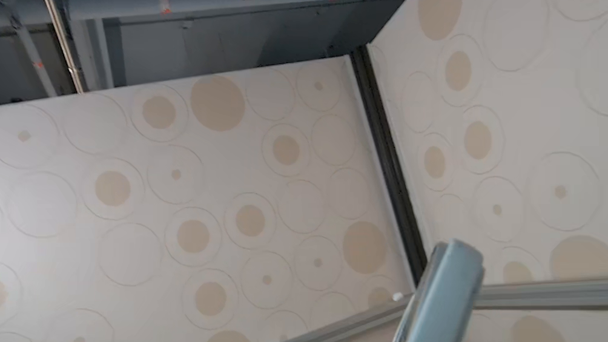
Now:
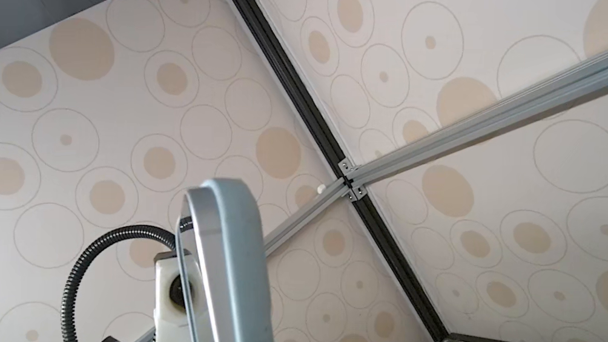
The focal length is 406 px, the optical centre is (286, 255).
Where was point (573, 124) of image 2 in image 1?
out of view
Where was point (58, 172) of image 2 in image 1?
[159, 200]
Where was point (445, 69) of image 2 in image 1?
[571, 223]
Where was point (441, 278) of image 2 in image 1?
out of view
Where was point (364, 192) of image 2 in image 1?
hidden
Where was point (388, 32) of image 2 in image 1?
[515, 169]
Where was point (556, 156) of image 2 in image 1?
out of view
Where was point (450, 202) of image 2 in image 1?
out of view
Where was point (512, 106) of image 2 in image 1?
out of view
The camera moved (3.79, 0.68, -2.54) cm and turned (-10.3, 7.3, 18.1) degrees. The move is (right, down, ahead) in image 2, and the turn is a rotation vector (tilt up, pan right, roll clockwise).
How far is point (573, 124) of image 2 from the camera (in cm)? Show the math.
In image 1: out of view, so can't triangulate
Depth ≈ 52.0 cm
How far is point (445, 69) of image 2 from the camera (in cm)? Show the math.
In image 1: (571, 223)
Lens distortion: small, but non-square pixels can throw off triangulation
Depth ≈ 60.8 cm
